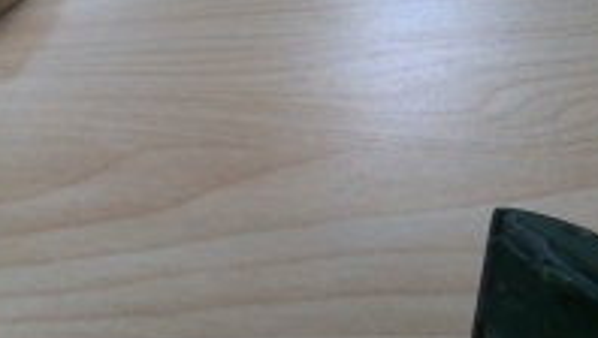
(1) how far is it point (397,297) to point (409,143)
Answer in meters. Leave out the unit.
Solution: 0.048
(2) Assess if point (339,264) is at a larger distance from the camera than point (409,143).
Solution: No
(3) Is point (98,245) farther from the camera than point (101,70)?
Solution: No
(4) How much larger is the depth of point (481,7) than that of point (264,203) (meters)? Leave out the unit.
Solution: 0.054
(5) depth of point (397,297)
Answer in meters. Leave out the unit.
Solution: 0.145
